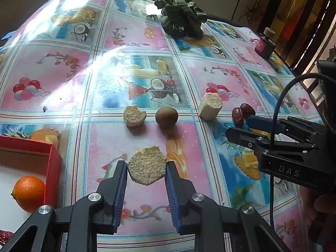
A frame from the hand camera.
The pale crumbly chunk at (146, 165) has a depth from the camera of 11.7 centimetres.
The width of the pale crumbly chunk at (146, 165) is 2.9 centimetres.
